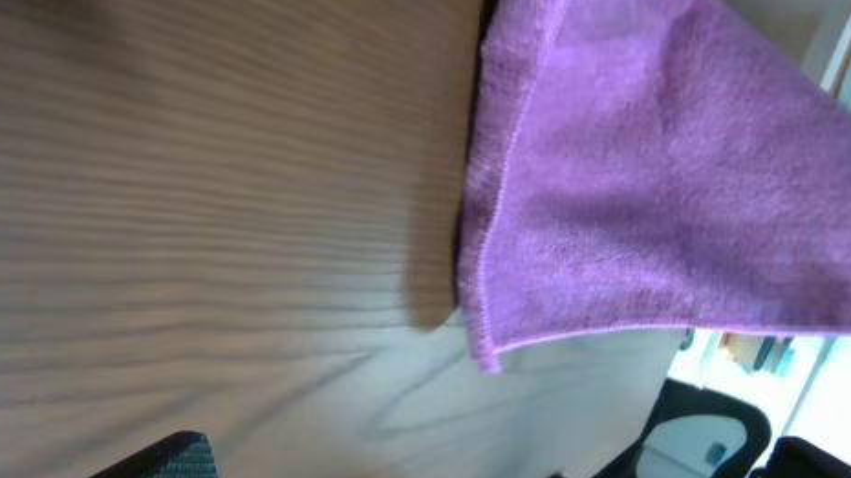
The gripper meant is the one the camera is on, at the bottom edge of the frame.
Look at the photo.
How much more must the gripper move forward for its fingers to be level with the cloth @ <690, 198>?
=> 22.7 cm
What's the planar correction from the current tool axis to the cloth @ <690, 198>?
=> right by 11.1 cm, down by 4.1 cm
